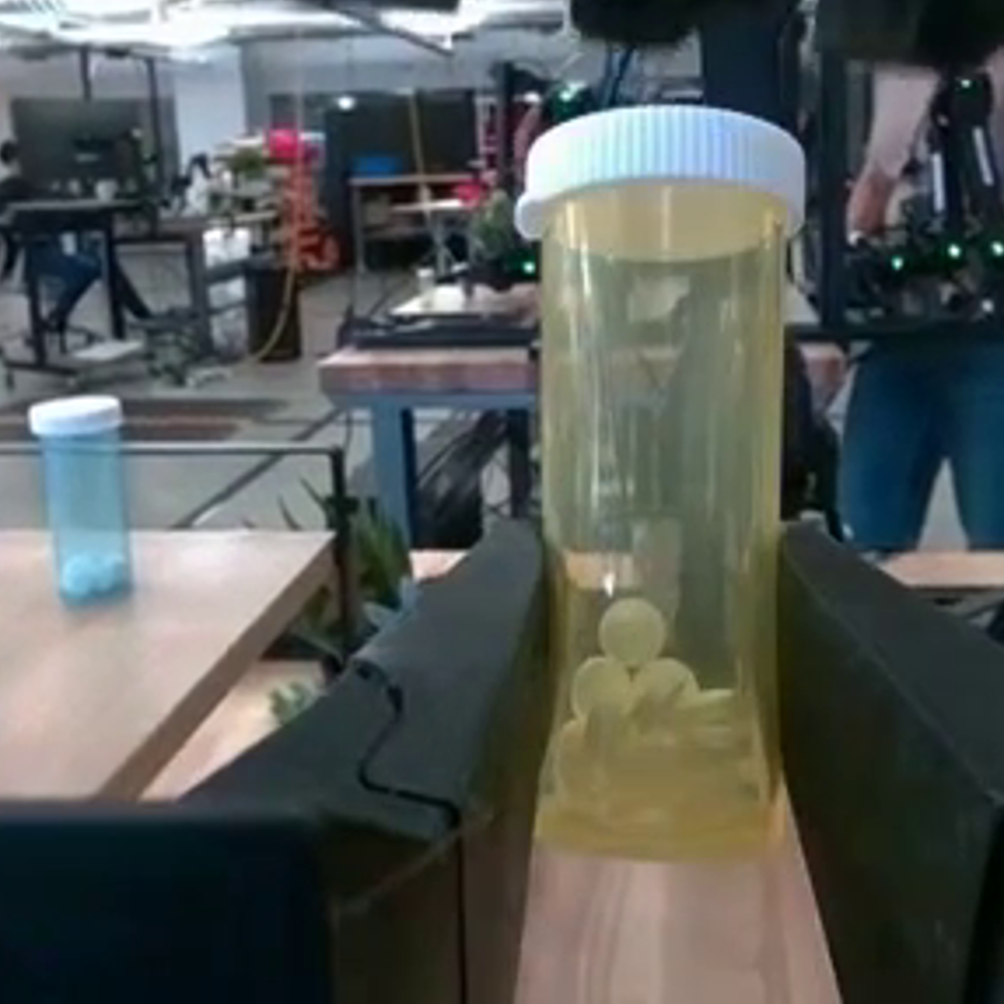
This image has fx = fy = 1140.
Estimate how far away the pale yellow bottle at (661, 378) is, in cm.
9.9
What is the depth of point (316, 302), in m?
5.573
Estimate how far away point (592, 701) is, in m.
0.098
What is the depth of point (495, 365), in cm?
173.9
